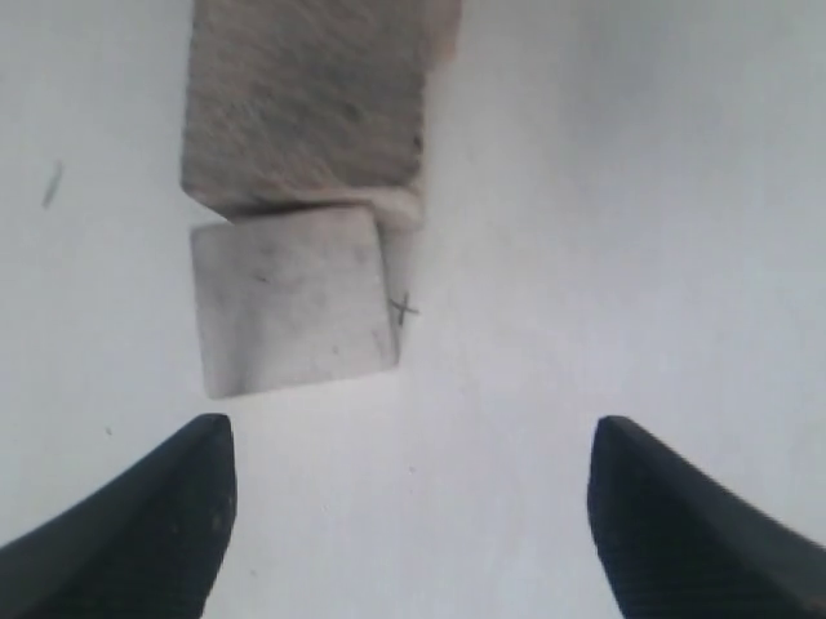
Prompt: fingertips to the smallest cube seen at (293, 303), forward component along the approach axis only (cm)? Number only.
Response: 2.4

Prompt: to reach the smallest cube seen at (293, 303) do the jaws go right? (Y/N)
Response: N.

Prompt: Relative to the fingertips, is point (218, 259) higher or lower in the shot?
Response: Higher.

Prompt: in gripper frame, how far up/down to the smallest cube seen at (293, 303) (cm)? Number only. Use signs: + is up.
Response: 2.1

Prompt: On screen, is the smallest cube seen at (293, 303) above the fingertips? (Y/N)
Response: Y.

